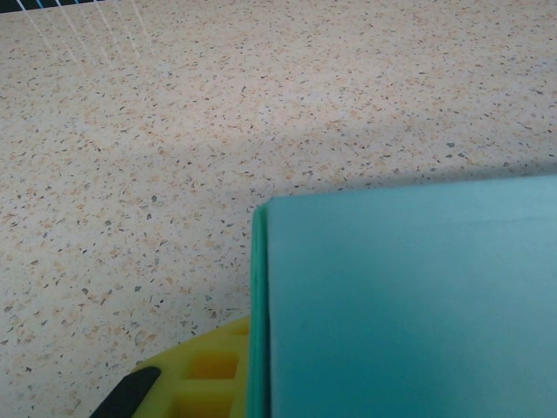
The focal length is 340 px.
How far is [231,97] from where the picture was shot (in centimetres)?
23.3

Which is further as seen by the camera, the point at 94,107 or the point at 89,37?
the point at 89,37

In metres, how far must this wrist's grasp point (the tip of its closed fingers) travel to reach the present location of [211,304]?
0.065

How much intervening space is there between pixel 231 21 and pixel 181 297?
0.249 metres

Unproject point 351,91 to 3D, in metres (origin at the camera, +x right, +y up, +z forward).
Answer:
(0.049, 0.079, 0.227)

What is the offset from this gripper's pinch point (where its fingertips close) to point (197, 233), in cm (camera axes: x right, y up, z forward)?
(-4.2, 2.1, 7.8)

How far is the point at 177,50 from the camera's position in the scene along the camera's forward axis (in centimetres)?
27.4

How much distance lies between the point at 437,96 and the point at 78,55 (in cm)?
28.5

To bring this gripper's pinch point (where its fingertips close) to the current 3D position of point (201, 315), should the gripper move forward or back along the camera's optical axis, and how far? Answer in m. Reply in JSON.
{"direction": "forward", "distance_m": 0.054}

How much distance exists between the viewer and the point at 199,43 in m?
0.278

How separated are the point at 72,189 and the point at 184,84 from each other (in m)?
0.107

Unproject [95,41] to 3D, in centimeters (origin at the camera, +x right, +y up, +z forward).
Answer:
(-16.1, 14.7, 29.5)

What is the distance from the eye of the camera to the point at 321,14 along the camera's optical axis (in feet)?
0.950

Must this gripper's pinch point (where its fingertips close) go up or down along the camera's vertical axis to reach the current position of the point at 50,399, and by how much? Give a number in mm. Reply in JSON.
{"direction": "down", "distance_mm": 41}

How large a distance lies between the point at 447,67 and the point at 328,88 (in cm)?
8.5

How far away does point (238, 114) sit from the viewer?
0.222 metres

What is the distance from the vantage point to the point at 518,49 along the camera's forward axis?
239 mm

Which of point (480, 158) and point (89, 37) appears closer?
point (480, 158)

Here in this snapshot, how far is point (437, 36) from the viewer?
0.257m

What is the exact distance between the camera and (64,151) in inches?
8.46

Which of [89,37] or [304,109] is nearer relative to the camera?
[304,109]

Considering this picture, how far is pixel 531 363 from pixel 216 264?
0.439 ft

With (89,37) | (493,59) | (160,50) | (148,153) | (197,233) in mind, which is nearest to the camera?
(197,233)

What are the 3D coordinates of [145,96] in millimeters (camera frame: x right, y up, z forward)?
(-95, 81, 242)

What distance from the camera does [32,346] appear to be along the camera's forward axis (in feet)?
0.477

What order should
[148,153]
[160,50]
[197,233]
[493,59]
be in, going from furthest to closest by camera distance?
[160,50] > [493,59] > [148,153] > [197,233]

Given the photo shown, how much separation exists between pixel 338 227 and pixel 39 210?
0.199m
